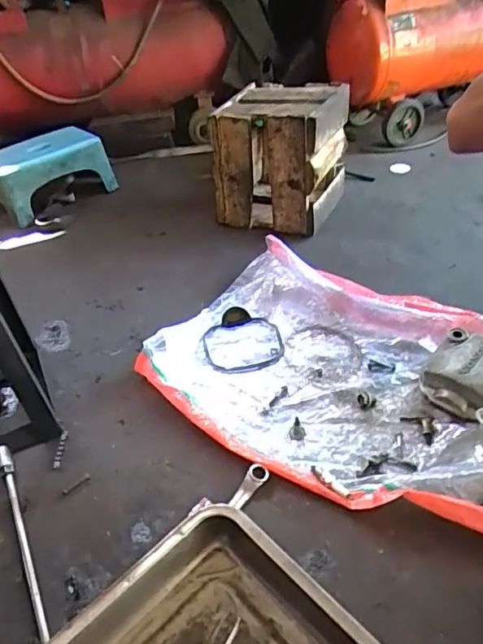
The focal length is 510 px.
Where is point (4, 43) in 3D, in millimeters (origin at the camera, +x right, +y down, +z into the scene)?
(-672, -789, 1451)

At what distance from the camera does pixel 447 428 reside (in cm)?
67.6

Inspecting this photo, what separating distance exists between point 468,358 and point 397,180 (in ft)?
2.258

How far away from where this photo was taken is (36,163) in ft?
4.274

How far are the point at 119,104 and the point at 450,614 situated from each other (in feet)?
4.984

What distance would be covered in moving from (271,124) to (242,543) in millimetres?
747

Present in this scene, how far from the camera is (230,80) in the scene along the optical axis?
4.779 ft

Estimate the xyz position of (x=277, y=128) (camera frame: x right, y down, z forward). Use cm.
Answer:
(6.8, -36.4, 96.5)

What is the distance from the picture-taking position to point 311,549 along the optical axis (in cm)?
57.8

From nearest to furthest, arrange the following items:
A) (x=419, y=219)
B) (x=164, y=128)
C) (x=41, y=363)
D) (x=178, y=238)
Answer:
1. (x=41, y=363)
2. (x=419, y=219)
3. (x=178, y=238)
4. (x=164, y=128)

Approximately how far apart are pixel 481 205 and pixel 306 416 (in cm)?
70.6

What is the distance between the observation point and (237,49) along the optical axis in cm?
129.6

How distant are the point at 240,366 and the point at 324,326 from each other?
16.1 cm

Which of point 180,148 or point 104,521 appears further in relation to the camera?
point 180,148

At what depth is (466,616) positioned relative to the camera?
502mm

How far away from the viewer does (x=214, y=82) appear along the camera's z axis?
4.741 ft

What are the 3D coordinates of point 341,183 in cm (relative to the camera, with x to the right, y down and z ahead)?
(22.9, -31.8, 117.5)

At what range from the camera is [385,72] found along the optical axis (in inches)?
50.00

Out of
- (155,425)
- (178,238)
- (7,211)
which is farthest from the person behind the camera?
(7,211)

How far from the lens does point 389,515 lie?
59.3 cm

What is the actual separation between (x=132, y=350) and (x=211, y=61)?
3.524 ft

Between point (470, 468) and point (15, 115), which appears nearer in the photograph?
point (470, 468)

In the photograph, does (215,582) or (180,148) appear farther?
(180,148)
